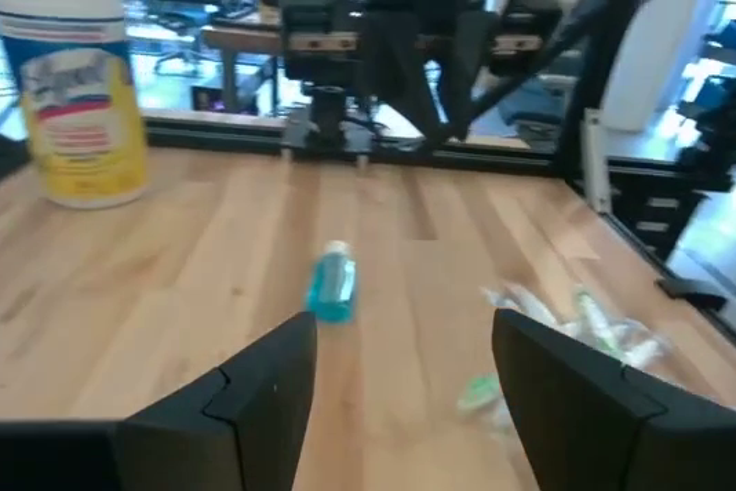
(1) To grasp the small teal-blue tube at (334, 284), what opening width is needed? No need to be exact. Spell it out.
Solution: Four centimetres
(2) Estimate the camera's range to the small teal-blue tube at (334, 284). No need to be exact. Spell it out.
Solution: Thirty-six centimetres
